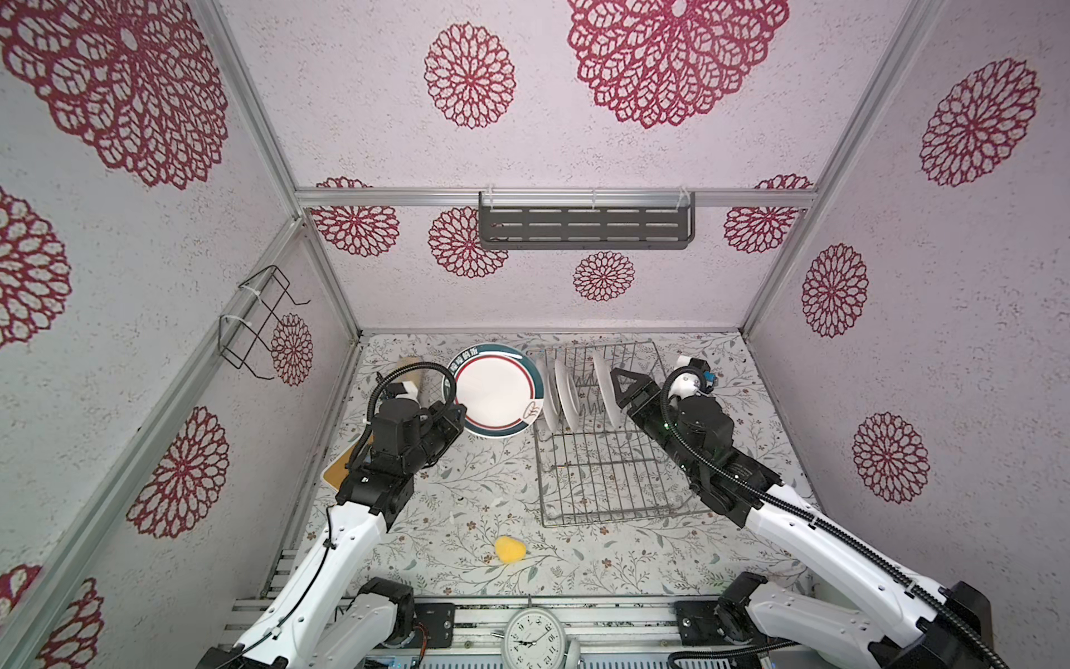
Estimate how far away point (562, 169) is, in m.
0.910
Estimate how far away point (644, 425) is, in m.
0.655
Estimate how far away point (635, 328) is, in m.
1.271
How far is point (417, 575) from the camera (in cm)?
81.7
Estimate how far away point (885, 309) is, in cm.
80.7
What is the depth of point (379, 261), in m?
1.091
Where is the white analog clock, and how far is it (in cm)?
(534, 638), 70.9 cm
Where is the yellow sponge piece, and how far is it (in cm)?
(510, 550), 82.8 cm
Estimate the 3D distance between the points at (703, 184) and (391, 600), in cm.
103.2
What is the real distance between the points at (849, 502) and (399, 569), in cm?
95.3
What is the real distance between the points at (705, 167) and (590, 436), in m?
0.659
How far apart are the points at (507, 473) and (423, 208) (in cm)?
65.1
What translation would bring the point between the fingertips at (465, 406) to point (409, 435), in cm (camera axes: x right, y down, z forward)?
-4.6, 2.4, -19.7
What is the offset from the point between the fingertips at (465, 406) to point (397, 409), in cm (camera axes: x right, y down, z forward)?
-6.5, -1.3, -19.5
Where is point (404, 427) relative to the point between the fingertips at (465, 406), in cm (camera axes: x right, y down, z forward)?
-5.1, 1.2, -20.7
